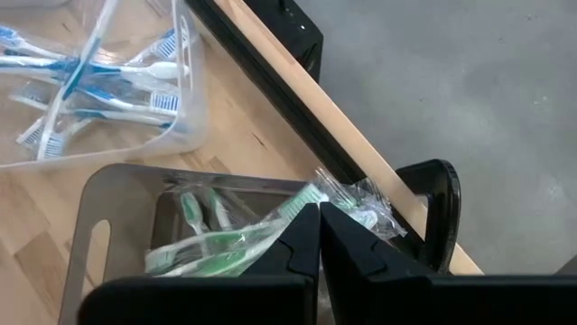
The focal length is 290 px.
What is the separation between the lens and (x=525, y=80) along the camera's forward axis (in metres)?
1.104

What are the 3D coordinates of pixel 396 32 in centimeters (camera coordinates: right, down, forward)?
(43.2, -52.0, 115.5)

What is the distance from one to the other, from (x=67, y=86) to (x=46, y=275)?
17.2 cm

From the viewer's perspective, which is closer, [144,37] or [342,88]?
[144,37]

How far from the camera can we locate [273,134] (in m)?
0.274

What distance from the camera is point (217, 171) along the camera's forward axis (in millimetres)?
273

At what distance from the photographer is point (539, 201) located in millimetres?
1044

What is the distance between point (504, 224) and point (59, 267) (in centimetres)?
126.5

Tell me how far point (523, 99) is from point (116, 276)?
4.547 ft

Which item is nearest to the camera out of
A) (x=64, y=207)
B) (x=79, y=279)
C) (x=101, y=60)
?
(x=79, y=279)

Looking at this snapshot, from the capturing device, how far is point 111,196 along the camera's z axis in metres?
0.214

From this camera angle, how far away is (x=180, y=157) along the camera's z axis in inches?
10.87

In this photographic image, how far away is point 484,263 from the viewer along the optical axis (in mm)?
1027

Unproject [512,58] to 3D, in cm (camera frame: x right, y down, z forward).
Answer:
(87.6, -40.8, 111.8)

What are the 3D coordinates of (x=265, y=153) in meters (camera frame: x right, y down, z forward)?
(-0.022, -0.008, 0.272)

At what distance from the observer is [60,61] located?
0.797 ft

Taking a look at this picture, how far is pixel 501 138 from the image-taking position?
1.081 meters

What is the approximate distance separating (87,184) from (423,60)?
4.013 ft

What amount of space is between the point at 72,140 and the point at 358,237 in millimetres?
309

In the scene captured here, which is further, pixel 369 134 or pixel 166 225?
pixel 369 134

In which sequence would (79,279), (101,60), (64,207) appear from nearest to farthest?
(79,279)
(101,60)
(64,207)

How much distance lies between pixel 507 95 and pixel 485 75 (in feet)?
0.364

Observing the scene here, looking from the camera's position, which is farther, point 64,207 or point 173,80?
point 64,207
